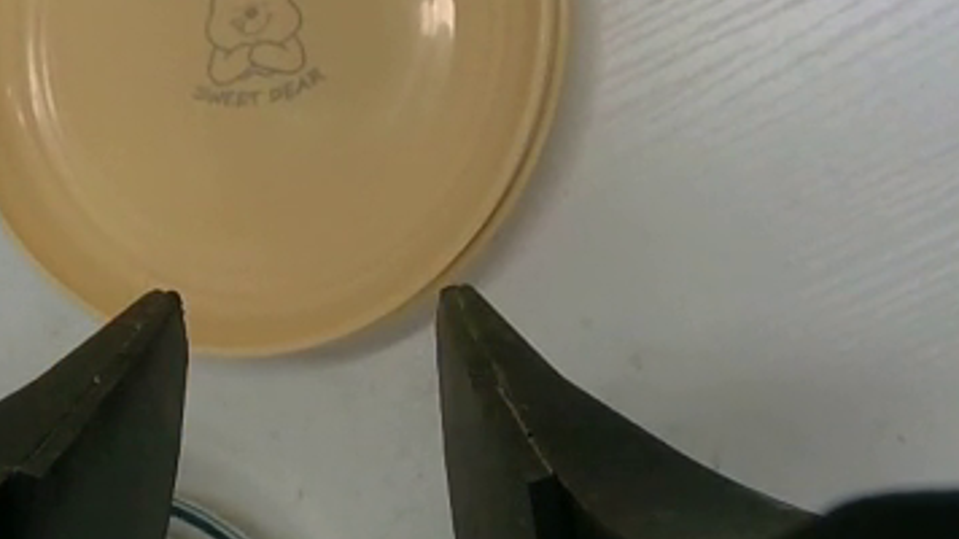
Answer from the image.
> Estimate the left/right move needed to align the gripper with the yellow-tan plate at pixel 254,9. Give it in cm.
Left by 2.3 cm
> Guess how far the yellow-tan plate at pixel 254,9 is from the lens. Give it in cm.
33.9 cm
